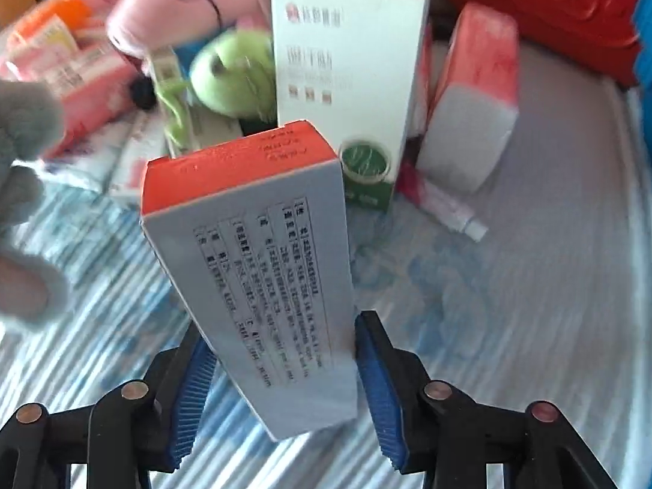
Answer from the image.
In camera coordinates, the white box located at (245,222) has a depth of 3.1 inches.
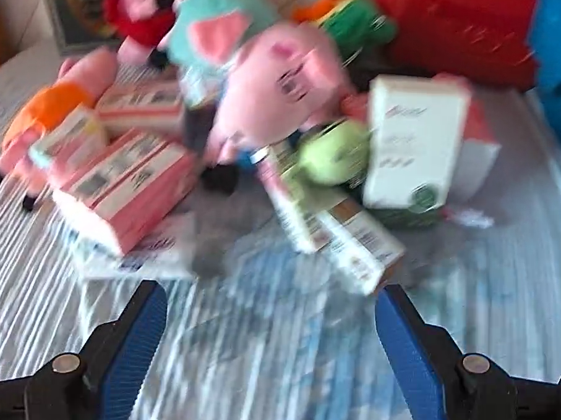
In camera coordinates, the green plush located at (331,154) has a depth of 10.2 inches.
